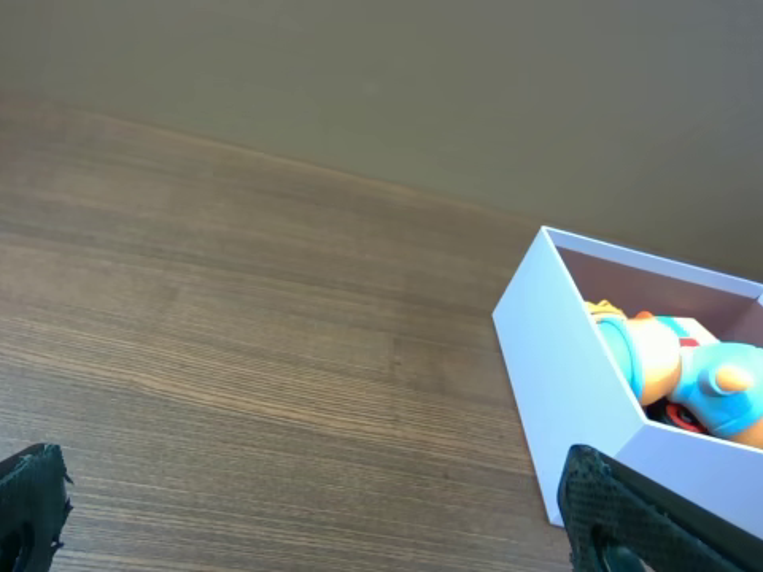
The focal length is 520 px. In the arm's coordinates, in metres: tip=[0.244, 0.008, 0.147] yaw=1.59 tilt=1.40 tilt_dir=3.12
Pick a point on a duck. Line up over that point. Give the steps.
Duck: pixel (719, 382)
Where the gripper would land: below the picture
Offset right in the picture ≈ 0.237 m
Offset up in the picture ≈ 0.131 m
Picture right, in the arm's axes = (cos(yaw), sin(yaw)) = (cos(1.59), sin(1.59)) = (-0.019, 1.000)
Picture up, in the arm's axes = (-sin(yaw), cos(yaw)) = (-1.000, -0.019)
Move = offset right * picture right + offset up * picture up = 0.237 * (-0.019, 1.000) + 0.131 * (-1.000, -0.019) = (-0.136, 0.235) m
New position = tip + move = (0.244, 0.008) + (-0.136, 0.235) = (0.108, 0.243) m
Distance to move = sqrt((-0.136)^2 + 0.235^2) = 0.272 m
Lined up to begin with (within 0.02 m)? 0.272 >= 0.02, so no
